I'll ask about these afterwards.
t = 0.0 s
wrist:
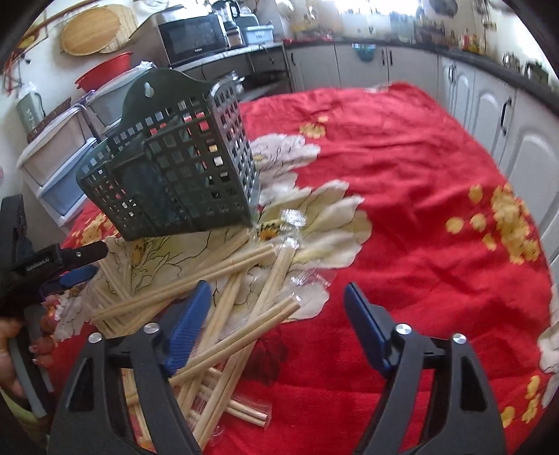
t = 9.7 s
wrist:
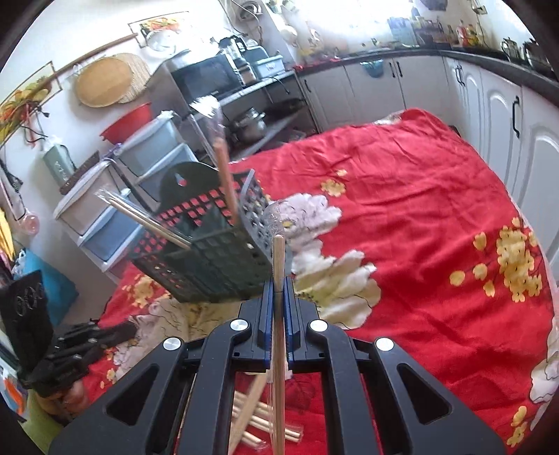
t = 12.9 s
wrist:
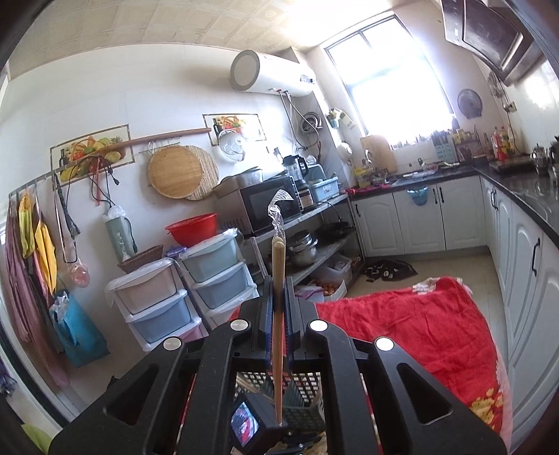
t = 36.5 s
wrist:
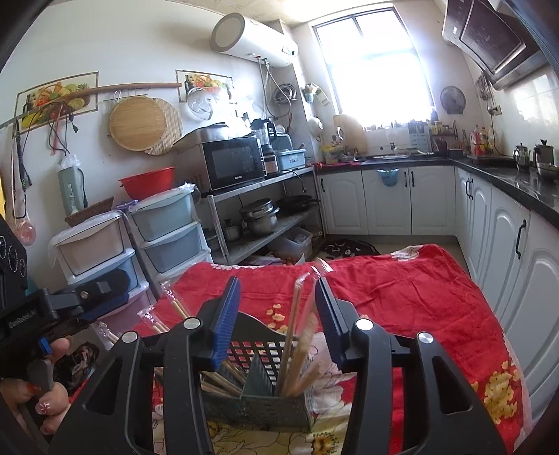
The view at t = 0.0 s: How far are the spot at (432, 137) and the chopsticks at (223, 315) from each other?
~313 millimetres

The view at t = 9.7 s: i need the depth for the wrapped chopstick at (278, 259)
~114 millimetres

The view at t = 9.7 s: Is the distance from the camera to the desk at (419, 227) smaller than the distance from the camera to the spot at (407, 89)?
Yes

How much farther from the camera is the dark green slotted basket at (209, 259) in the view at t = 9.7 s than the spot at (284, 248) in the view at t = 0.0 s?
41 millimetres

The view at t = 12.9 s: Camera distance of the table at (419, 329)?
~376 millimetres

